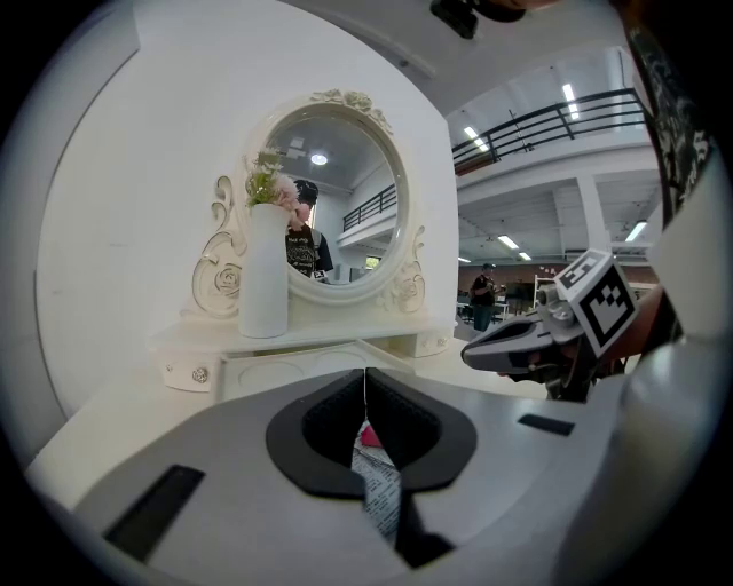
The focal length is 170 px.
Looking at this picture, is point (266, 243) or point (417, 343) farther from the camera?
point (417, 343)

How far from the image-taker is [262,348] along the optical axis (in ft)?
0.799

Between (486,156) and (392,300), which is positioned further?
(486,156)

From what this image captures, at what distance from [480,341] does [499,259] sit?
6259 mm

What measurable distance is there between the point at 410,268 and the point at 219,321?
547 mm

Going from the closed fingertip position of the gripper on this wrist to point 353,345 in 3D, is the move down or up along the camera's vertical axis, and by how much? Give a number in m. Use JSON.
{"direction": "down", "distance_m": 0.053}

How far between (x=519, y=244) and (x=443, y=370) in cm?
614.0

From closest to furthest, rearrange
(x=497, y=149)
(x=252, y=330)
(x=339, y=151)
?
(x=252, y=330) < (x=339, y=151) < (x=497, y=149)

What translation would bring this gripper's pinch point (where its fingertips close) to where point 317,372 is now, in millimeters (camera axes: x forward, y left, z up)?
(104, 72, -59)

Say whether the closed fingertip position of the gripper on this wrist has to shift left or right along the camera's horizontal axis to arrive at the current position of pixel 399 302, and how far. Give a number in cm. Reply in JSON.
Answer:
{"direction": "right", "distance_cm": 10.0}

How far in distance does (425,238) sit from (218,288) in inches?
24.99

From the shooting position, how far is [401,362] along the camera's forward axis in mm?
243

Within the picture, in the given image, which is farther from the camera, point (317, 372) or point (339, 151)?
point (339, 151)

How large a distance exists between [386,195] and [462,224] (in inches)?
161.34

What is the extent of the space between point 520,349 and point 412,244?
478mm

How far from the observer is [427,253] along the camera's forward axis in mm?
613

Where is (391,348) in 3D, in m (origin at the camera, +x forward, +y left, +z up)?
(0.523, -0.080, -0.187)

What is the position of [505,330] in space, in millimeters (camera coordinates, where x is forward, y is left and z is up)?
(178, -175, -51)

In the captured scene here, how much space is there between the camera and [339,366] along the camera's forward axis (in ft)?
0.774

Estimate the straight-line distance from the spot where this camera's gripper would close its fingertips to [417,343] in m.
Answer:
0.373

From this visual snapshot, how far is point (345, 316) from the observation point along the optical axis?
0.457 m

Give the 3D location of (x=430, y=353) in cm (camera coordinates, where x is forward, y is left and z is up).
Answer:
(46.1, -18.4, -18.3)

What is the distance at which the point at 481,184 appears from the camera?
7.388ft

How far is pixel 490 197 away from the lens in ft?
7.219

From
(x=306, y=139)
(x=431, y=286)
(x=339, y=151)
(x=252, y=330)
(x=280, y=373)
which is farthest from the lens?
(x=431, y=286)

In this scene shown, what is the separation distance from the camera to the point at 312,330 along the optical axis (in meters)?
0.352

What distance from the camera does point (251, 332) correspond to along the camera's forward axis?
0.261 meters
